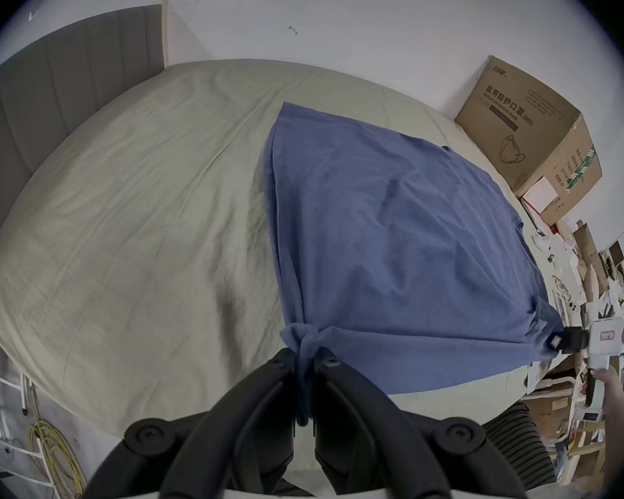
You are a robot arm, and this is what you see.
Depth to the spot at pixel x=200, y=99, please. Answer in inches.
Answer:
14.0 in or so.
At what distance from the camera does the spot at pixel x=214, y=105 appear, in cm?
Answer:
I'd estimate 34.1 cm.
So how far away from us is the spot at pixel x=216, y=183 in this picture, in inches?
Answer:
Roughly 9.0 in from the viewpoint.
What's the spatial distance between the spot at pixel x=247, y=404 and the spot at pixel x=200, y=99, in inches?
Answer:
I get 21.3 in.
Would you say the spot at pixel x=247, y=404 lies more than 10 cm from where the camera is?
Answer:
no
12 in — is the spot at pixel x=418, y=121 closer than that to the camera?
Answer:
no
